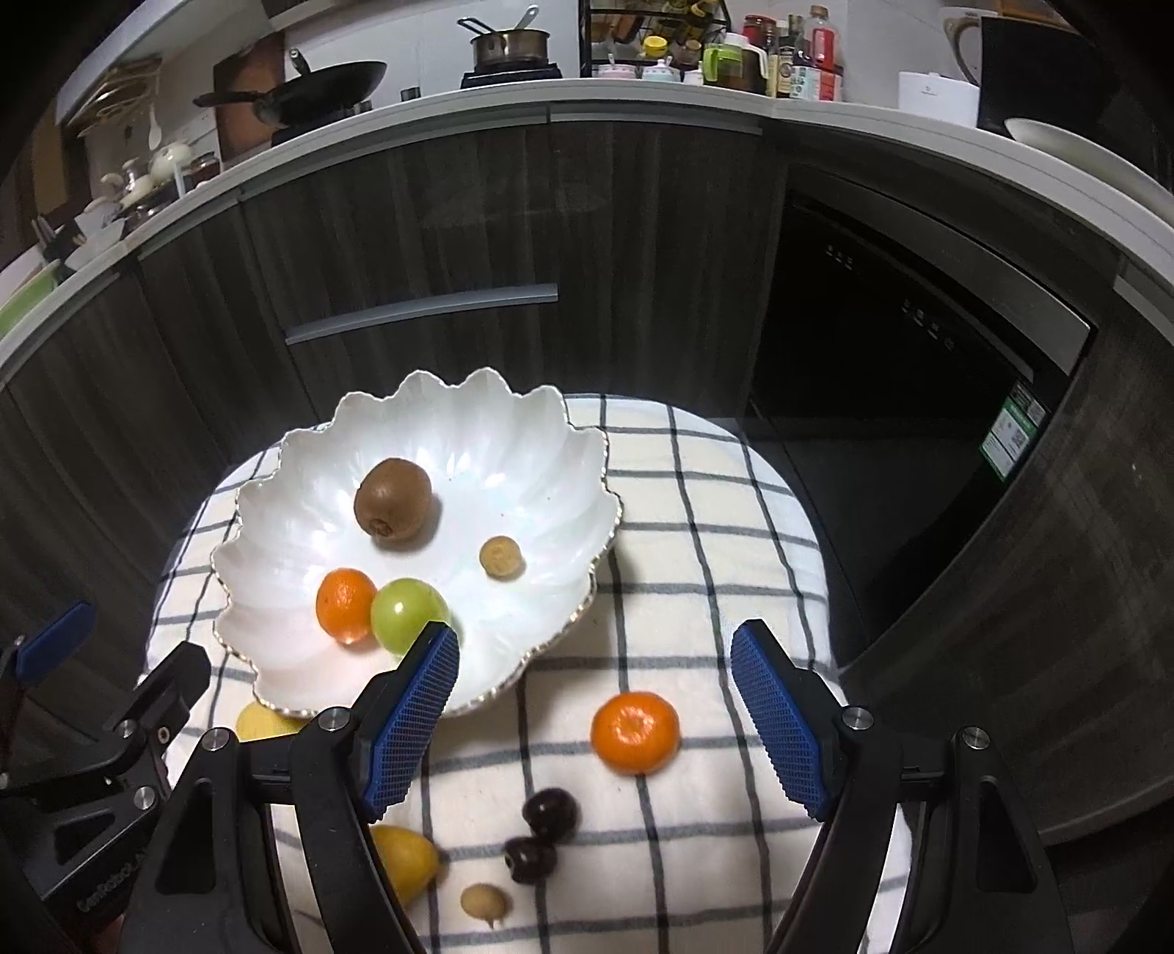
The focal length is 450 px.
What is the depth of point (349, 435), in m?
0.34
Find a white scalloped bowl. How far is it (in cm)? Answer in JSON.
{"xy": [507, 465], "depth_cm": 34.8}
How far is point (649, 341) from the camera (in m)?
0.86
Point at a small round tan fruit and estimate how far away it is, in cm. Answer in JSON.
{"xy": [499, 555], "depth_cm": 28.2}
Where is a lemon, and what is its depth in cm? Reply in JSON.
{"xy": [409, 859], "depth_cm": 15.9}
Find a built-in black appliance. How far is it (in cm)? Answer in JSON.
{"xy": [915, 369], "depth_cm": 40.3}
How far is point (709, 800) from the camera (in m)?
0.20
